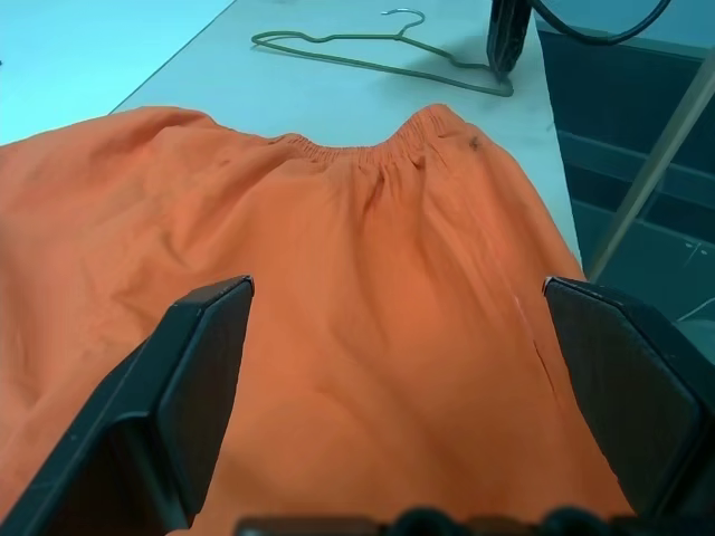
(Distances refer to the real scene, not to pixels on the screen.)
[INFO] point-to-point distance the spot at pixel (583,331)–the spot at pixel (351,95): 0.34 m
[INFO] range the spot at pixel (230,165) to the spot at pixel (639,487): 0.24 m
[INFO] deeper of the spot at pixel (351,95) and the spot at pixel (583,331): The spot at pixel (351,95)
[INFO] shallower of the spot at pixel (639,487) and the spot at pixel (230,165): The spot at pixel (639,487)
[INFO] the spot at pixel (323,302) distance to camera: 0.20 m
